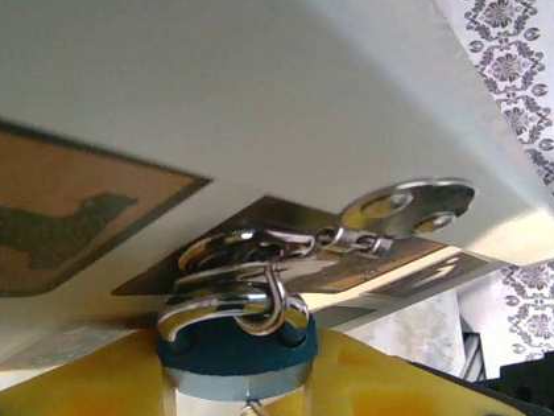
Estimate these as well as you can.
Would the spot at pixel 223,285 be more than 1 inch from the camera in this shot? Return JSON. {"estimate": true}
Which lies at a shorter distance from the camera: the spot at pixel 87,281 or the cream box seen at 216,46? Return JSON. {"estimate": "cream box seen at 216,46"}
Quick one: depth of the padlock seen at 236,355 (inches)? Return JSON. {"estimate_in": 3.0}
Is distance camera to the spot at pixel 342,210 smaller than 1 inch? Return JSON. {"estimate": false}
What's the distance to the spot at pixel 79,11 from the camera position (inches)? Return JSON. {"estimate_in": 1.2}
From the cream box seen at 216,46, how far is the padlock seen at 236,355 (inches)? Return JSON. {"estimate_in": 2.0}
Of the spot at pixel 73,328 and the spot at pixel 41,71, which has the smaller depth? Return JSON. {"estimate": "spot at pixel 41,71"}
